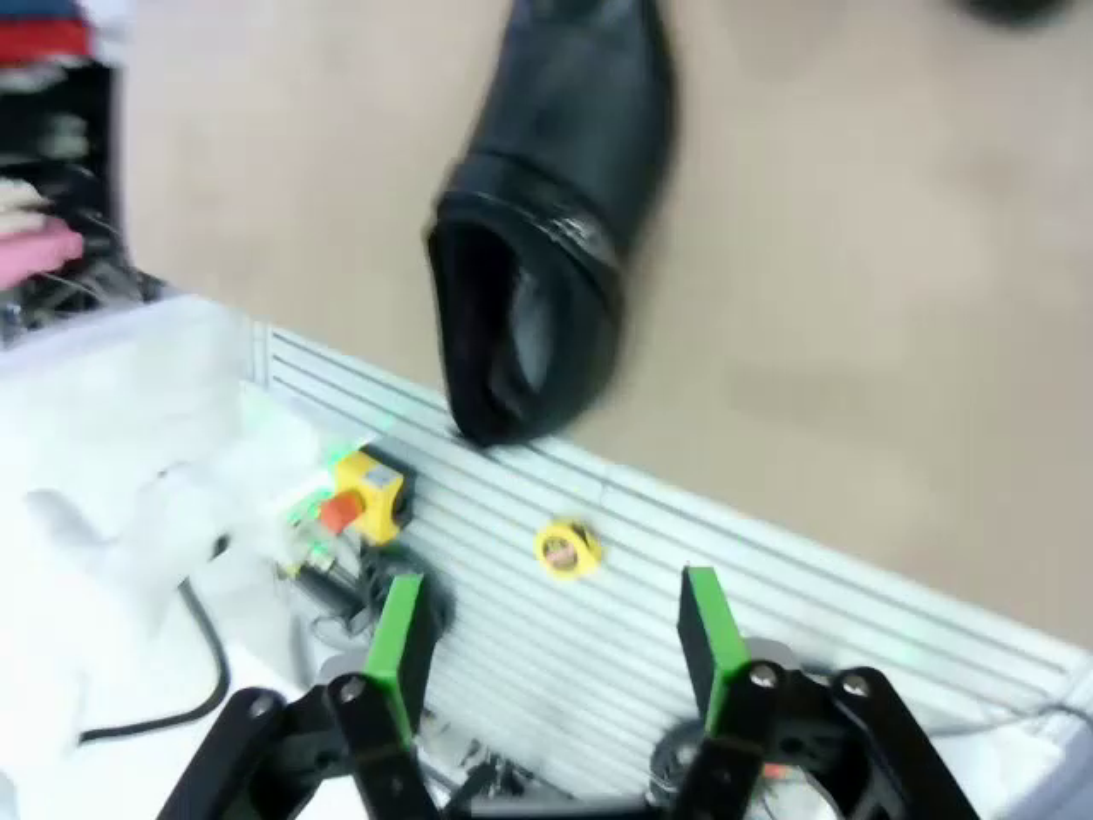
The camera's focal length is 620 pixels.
1. Width of the yellow tape measure @ (567, 550) greater than 3.5 centimetres?
Yes
2. Can you tell how far the yellow tape measure @ (567, 550) is from the camera (cm)? Digits only.
57.7
